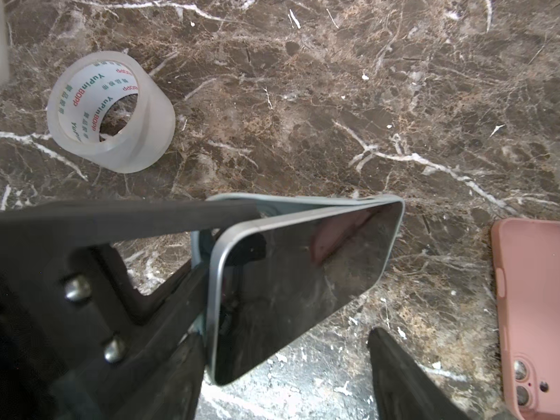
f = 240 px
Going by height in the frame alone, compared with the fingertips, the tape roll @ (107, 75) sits higher.
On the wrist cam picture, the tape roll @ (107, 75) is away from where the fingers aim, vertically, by 9.5 cm up.
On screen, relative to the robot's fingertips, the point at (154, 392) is lower.
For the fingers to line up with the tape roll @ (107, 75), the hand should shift 18.1 cm to the left.
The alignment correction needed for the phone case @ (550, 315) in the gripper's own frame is 21.8 cm to the right and 7.3 cm down.
